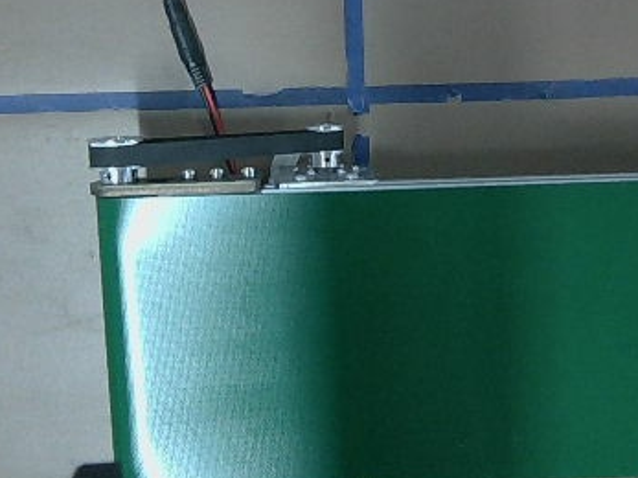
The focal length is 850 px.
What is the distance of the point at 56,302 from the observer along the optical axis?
0.487 m

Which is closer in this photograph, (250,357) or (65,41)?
(250,357)

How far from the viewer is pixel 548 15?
454 mm

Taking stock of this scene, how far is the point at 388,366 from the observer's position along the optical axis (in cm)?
42.2

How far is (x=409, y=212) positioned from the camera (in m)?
0.404

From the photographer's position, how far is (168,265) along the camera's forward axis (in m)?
0.409

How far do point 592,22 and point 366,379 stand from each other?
22.6 centimetres

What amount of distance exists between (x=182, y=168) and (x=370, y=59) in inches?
4.79

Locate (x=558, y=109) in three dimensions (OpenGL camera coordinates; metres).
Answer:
(0.131, 0.071, -0.466)

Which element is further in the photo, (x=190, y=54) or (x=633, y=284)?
(x=190, y=54)

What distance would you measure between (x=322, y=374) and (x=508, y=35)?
206 millimetres

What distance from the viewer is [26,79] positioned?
0.459 m

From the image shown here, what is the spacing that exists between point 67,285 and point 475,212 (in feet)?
0.769

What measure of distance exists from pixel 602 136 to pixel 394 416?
0.191 metres

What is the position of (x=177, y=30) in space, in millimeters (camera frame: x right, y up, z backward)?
(-76, 112, -451)

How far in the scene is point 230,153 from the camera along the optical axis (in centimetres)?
41.1

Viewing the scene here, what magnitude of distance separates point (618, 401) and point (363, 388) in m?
0.125

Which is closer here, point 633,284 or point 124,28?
point 633,284

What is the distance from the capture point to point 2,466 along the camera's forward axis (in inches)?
20.04

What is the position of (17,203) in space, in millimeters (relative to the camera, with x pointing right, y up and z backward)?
(-168, 20, -474)

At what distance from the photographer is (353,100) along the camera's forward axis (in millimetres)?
463
